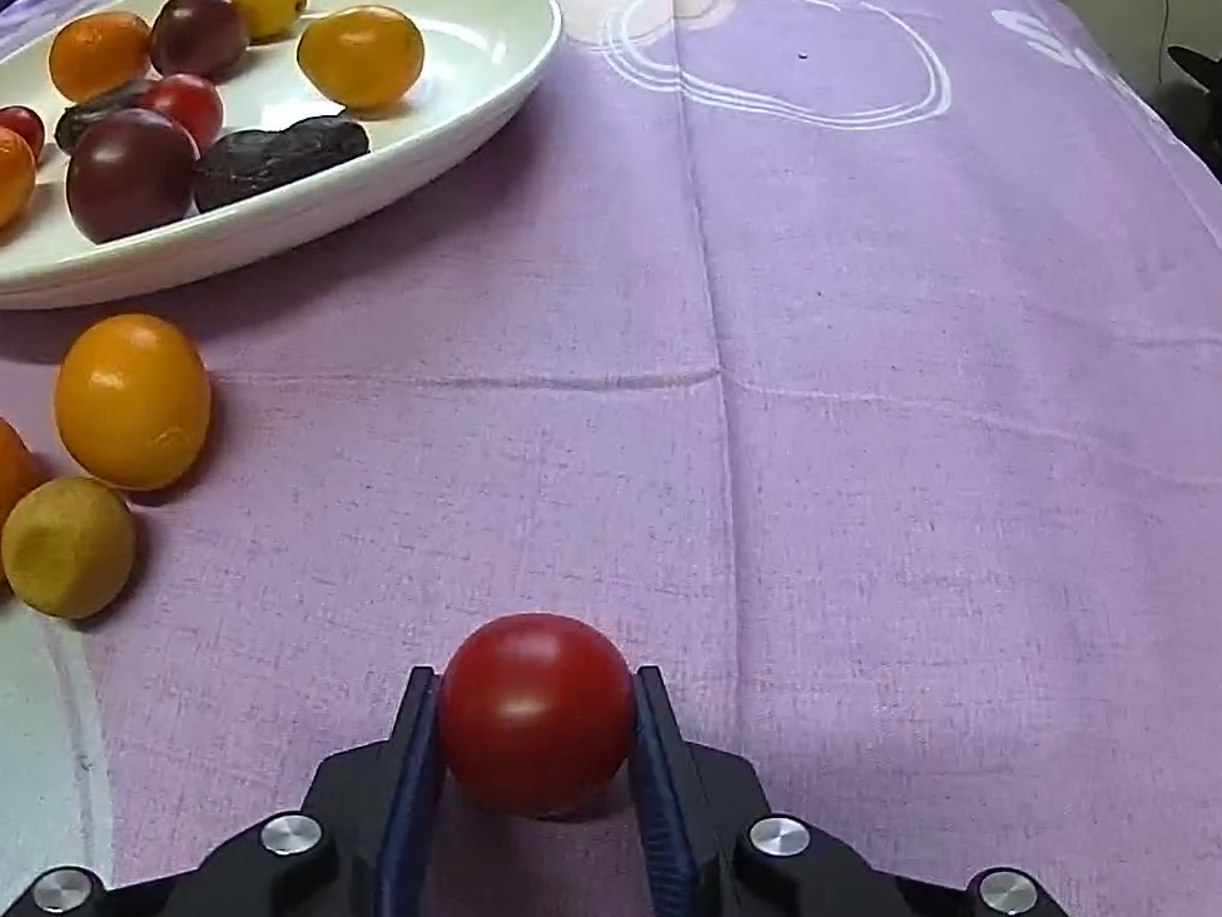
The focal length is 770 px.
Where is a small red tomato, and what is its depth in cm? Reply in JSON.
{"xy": [537, 728], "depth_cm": 10.1}
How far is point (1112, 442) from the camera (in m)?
0.155
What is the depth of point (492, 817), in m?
0.116
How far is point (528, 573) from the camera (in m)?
0.143
